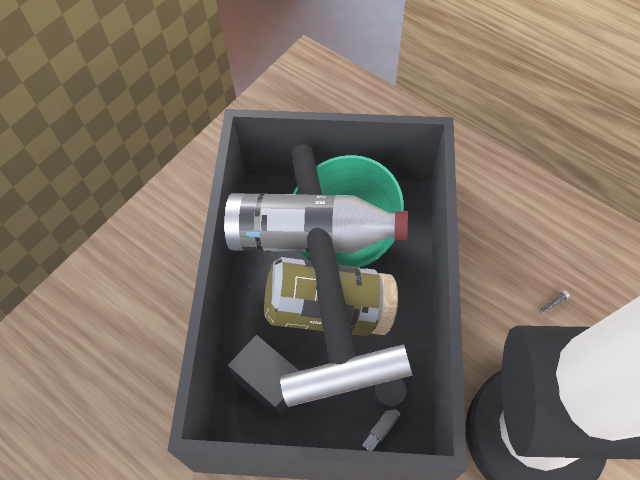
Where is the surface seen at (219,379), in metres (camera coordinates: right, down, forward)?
(-0.111, 0.154, 0.723)

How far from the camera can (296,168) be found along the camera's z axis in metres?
0.72

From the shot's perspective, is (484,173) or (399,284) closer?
(399,284)

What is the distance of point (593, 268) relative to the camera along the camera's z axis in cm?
77.9

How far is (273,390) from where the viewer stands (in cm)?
65.7

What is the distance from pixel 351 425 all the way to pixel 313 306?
0.16 meters

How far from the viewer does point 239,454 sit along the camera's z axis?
1.875ft

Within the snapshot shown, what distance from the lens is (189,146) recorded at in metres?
0.88

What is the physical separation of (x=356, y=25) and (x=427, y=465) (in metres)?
1.95

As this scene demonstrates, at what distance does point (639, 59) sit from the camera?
100.1 cm

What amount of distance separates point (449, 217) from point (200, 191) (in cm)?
33.3

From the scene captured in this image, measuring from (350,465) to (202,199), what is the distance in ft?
1.31

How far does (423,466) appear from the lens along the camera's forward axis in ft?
1.85

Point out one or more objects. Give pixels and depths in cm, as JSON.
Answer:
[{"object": "jar", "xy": [302, 300], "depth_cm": 61.8}, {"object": "plug", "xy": [381, 429], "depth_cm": 67.9}]

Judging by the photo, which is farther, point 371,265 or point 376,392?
point 371,265

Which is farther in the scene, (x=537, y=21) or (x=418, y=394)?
(x=537, y=21)

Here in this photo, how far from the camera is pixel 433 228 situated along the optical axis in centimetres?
78.8

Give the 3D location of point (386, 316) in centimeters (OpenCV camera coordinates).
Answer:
(6.5, 7.5, 64.0)
